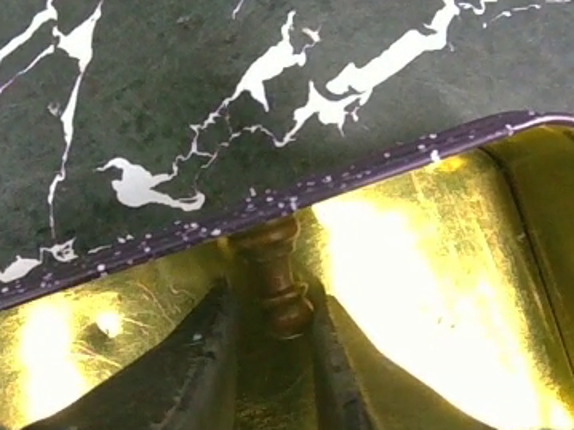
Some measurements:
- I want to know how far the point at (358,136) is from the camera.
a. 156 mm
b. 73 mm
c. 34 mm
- a.
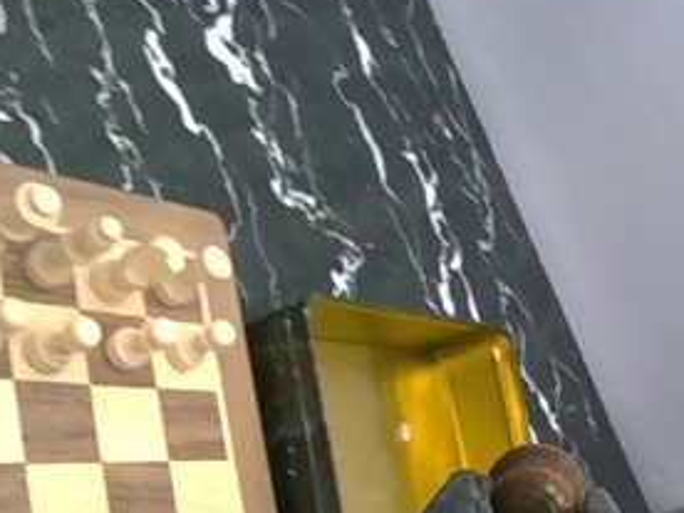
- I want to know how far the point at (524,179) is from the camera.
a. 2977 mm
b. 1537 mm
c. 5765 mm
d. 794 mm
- d.
